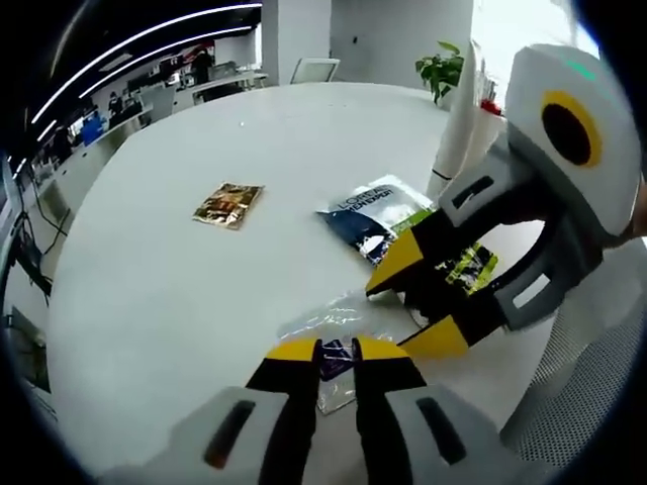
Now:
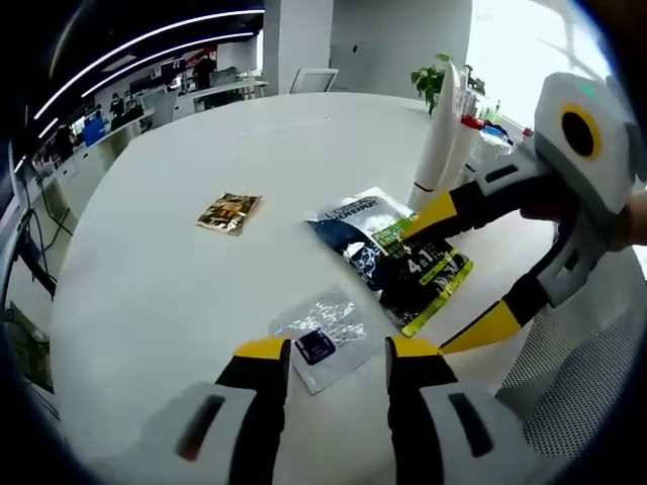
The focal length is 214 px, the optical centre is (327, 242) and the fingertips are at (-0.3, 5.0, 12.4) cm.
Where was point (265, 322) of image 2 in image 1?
[274, 327]
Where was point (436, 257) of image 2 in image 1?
[460, 252]
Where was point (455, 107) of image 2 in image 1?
[476, 94]
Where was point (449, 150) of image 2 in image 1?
[469, 136]
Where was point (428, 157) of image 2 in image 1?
[448, 144]
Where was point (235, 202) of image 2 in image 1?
[235, 193]
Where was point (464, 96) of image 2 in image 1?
[482, 81]
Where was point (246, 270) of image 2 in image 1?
[249, 269]
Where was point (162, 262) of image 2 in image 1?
[157, 262]
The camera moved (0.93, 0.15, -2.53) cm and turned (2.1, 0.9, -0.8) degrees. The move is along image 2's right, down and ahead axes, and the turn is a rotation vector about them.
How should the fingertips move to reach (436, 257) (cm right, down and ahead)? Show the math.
Match in image 1: (460, 252)
Lens distortion: too large to triangulate
Depth by eye ≈ 20.0 cm
Right of the camera ≈ 11.2 cm
Down from the camera ≈ 1.6 cm
From the fingertips = (right, down, depth) - fingertips = (11.2, 1.6, 20.0) - (-0.3, 5.0, 12.4) = (11.5, -3.4, 7.6) cm
Between the fingers? no
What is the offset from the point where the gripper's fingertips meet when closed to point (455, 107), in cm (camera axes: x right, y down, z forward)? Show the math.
Match in image 1: (476, 94)
Lens distortion: too large to triangulate
Depth by eye ≈ 15.5 cm
Right of the camera ≈ 12.9 cm
Down from the camera ≈ -13.6 cm
From the fingertips = (right, down, depth) - fingertips = (12.9, -13.6, 15.5) - (-0.3, 5.0, 12.4) = (13.2, -18.6, 3.1) cm
Between the fingers? no
